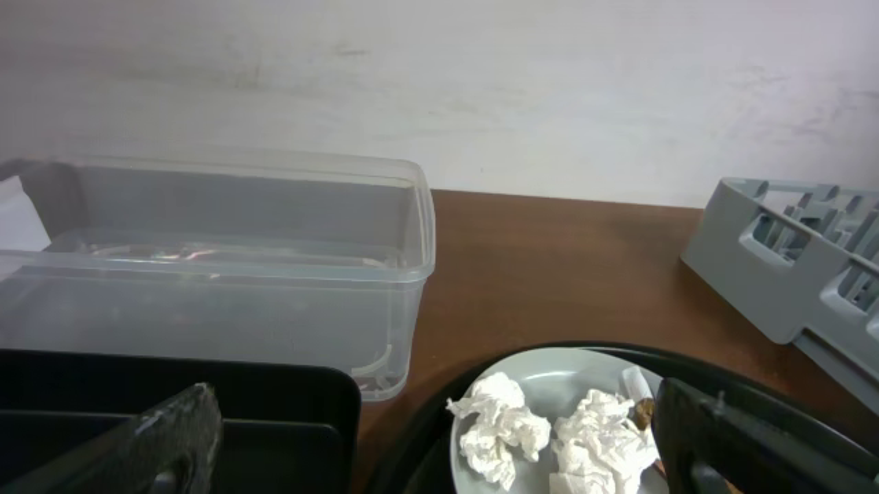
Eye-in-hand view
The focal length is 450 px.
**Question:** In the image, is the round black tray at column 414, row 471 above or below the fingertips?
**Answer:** below

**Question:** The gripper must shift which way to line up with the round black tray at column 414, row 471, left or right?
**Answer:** left

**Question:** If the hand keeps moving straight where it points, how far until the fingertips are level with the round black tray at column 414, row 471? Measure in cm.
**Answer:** 10.5

